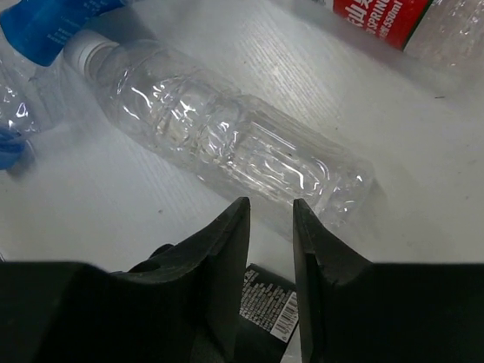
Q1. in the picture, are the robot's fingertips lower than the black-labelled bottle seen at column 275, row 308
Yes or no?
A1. No

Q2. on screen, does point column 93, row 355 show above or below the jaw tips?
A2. Below

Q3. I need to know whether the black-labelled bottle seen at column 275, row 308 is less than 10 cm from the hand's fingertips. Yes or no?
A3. Yes

